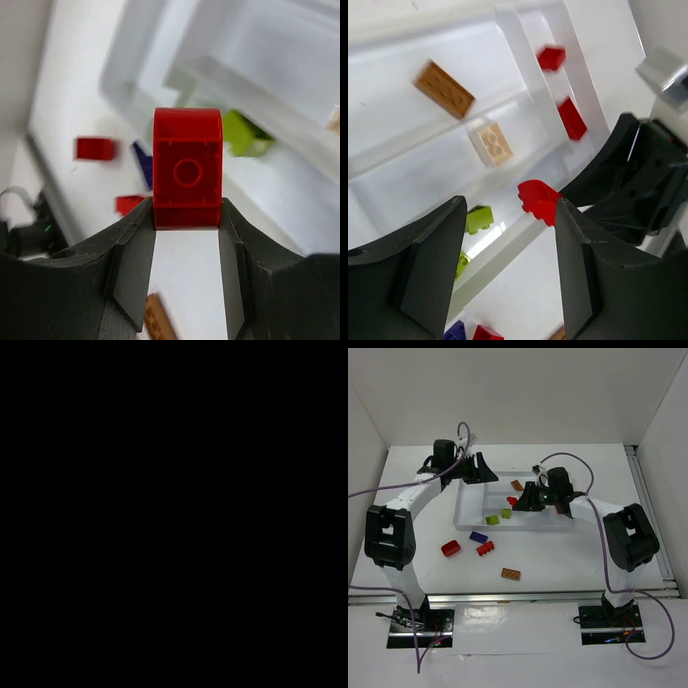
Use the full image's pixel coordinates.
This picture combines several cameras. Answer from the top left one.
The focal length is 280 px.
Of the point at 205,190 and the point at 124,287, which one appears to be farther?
the point at 205,190

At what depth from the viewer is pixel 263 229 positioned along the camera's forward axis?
8.51 inches

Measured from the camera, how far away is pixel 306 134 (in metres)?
0.19

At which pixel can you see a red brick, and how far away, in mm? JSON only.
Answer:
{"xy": [186, 167], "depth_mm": 122}

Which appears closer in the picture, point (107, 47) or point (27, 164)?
point (107, 47)

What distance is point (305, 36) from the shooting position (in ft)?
0.62

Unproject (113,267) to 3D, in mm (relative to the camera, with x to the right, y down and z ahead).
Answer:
(-15, 26, 75)

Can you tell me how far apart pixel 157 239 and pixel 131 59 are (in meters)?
0.21

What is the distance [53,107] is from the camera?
57.2cm

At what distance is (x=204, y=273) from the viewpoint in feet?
0.89

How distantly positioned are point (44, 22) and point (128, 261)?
64.6cm

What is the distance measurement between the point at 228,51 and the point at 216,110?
0.14m

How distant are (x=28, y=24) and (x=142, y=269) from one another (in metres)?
0.63

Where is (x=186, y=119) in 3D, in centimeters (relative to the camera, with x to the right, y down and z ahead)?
(0.8, -2.2, 12.3)

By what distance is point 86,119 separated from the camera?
1.521ft

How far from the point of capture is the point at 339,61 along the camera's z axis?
0.562 feet

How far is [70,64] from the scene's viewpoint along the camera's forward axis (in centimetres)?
50.6
